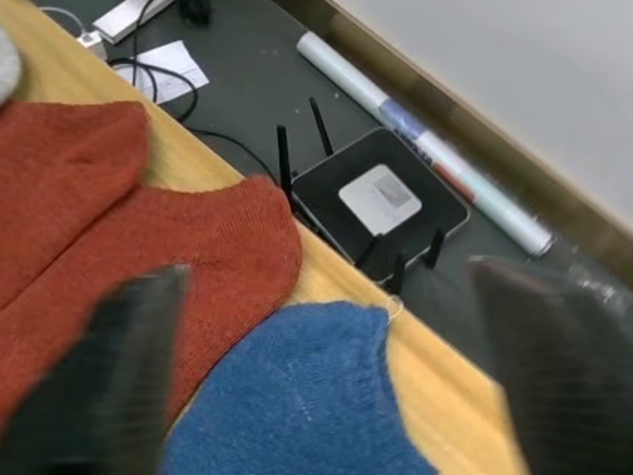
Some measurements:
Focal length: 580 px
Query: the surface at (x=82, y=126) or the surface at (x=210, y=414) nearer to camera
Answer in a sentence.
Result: Between the surface at (x=82, y=126) and the surface at (x=210, y=414), the one more in the foreground is the surface at (x=210, y=414).
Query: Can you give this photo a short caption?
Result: Red and blue socks lie on a wooden surface above a black device with antennas.
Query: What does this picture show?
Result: It shows red and blue socks on a light wooden surface, with a black antenna-fitted device, cables and a long wrapped roll on the dark floor beyond.
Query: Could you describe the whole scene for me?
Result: Rust-red socks and a blue sock lie on a light wooden surface, with blurry dark gripper fingers in the foreground. Beyond the edge, a black box with several antennas and a white label sits on a dark grey floor near some cables and a piece of paper. A long, mostly white roll lies beside a pale wall with a brownish baseboard.
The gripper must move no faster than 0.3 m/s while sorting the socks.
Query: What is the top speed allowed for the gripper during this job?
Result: The gripper may move at up to 0.3 m/s.
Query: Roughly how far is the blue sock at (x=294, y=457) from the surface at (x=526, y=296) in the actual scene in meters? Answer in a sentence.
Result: The 3D distance between the blue sock at (x=294, y=457) and the surface at (x=526, y=296) comes to 0.149 m.
